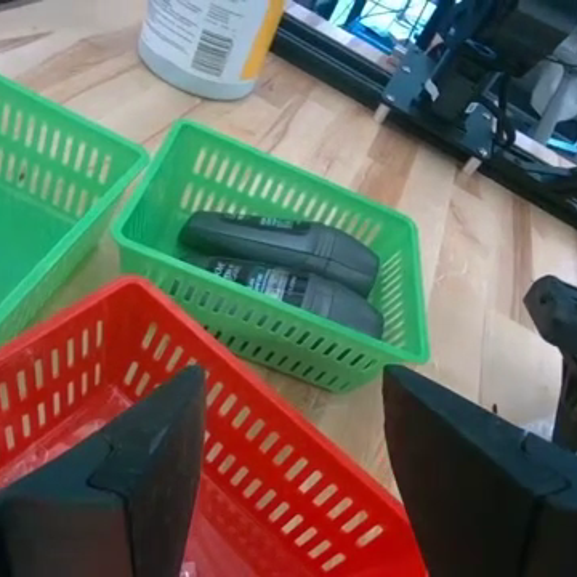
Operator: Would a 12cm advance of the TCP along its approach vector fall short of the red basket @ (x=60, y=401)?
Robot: no
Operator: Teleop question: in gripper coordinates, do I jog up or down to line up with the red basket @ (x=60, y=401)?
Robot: down
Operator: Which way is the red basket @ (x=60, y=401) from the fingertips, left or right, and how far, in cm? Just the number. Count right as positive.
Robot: -8.8
